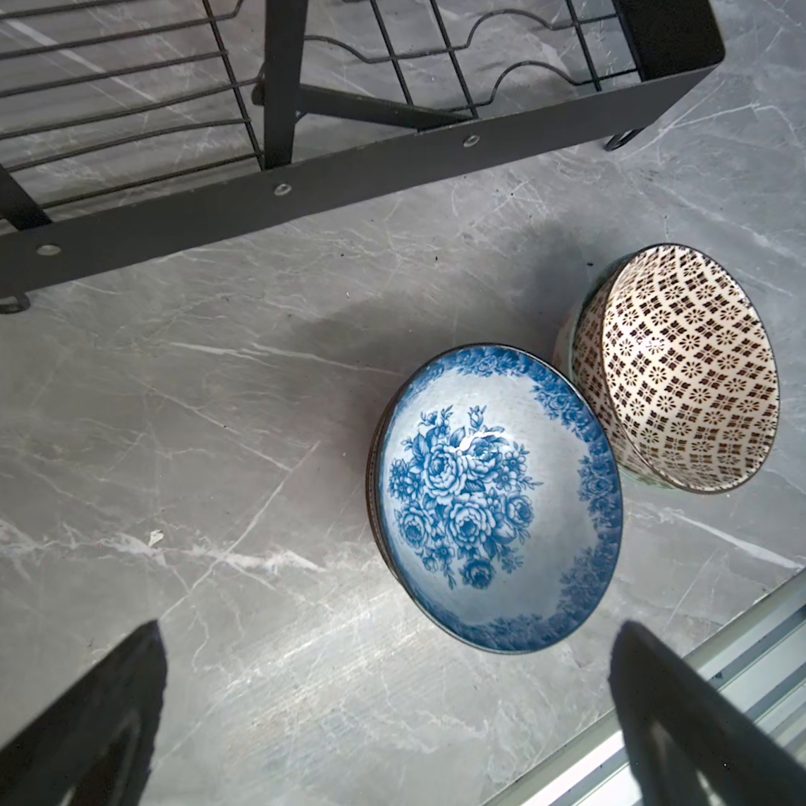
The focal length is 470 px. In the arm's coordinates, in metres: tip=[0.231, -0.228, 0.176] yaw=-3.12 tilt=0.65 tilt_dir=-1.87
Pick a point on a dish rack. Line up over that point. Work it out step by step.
Dish rack: at (44, 125)
Spot straight below the gripper: (314, 528)
Offset right in the picture ≈ -0.142 m
Offset up in the picture ≈ 0.193 m
Picture right, in the arm's axes = (cos(yaw), sin(yaw)) = (cos(-3.12), sin(-3.12)) = (-1.000, -0.022)
Picture up, in the arm's axes = (-sin(yaw), cos(yaw)) = (0.022, -1.000)
Move = offset right × picture right + offset up × picture up = -0.142 × (-1.000, -0.022) + 0.193 × (0.022, -1.000) = (0.146, -0.190) m
New position = tip + move = (0.231, -0.228) + (0.146, -0.190) = (0.377, -0.418) m
Length of the move = √(0.146² + (-0.190)²) = 0.240 m
Lined up before moving (within 0.02 m)? 0.240 ≥ 0.02, so no
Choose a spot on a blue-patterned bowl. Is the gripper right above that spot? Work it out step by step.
Blue-patterned bowl: at (490, 472)
Spot straight below the gripper: (314, 528)
Offset right in the picture ≈ 0.088 m
Offset up in the picture ≈ 0.028 m
Picture right, in the arm's axes = (cos(yaw), sin(yaw)) = (cos(-3.12), sin(-3.12)) = (-1.000, -0.022)
Picture up, in the arm's axes = (-sin(yaw), cos(yaw)) = (0.022, -1.000)
Move = offset right × picture right + offset up × picture up = 0.088 × (-1.000, -0.022) + 0.028 × (0.022, -1.000) = (-0.087, -0.030) m
New position = tip + move = (0.231, -0.228) + (-0.087, -0.030) = (0.144, -0.258) m
Length of the move = √((-0.087)² + (-0.030)²) = 0.092 m
Lined up (within 0.02 m)? 0.092 ≥ 0.02, so no
